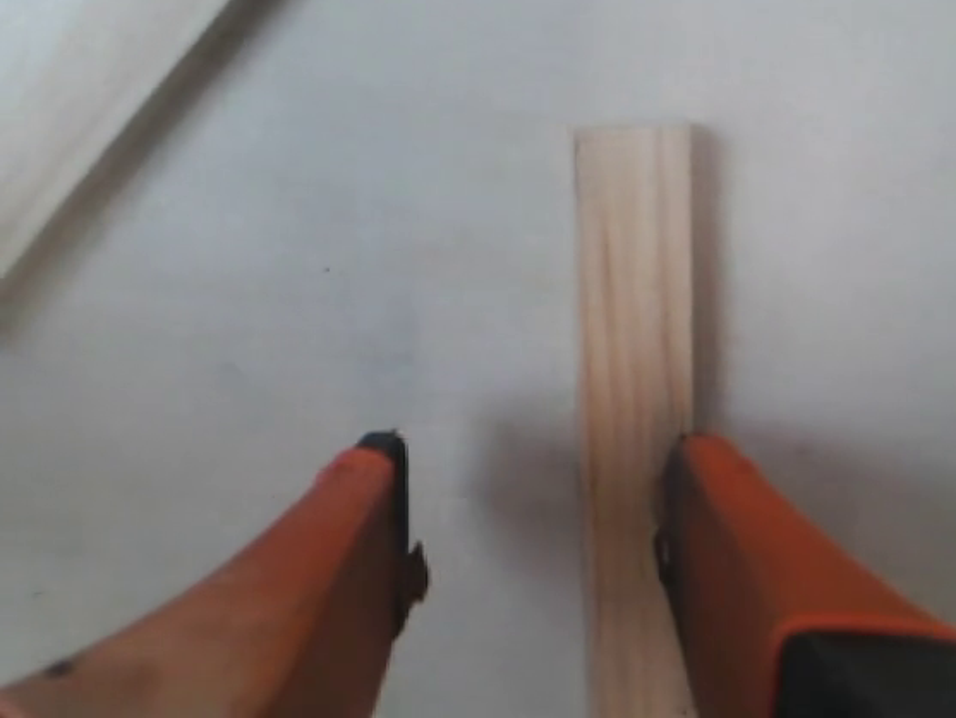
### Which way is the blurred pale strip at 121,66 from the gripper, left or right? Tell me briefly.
My answer: left.

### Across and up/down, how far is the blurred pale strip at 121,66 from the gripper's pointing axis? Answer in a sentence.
Shift 2.6 inches left and 2.2 inches up.

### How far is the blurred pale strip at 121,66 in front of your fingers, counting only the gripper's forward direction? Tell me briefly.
The blurred pale strip at 121,66: 1.3 inches.

